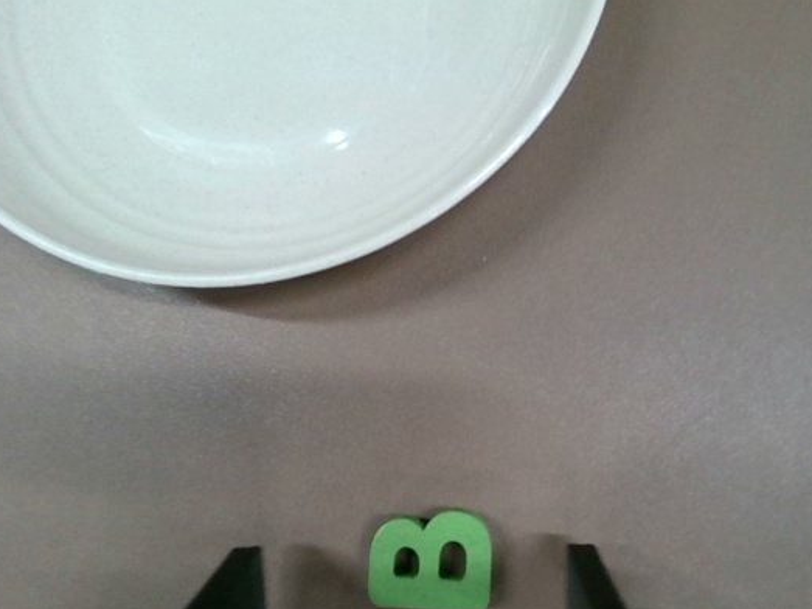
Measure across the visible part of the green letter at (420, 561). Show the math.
Actual size ≈ 3.1 cm
Edge pixels: (370, 561), (491, 561)
Size in the image = 491 − 370 = 121 px
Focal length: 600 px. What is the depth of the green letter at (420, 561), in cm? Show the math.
Distance from the camera = focal length × actual size ÷ size in the image = 600 × 3.1 ÷ 121 = 15.4 cm
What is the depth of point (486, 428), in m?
0.161
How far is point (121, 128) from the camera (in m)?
0.170
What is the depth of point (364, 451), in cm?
16.2
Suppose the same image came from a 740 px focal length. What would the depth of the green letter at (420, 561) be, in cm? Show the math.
Distance from the camera = focal length × actual size ÷ size in the image = 740 × 3.1 ÷ 121 = 19.0 cm
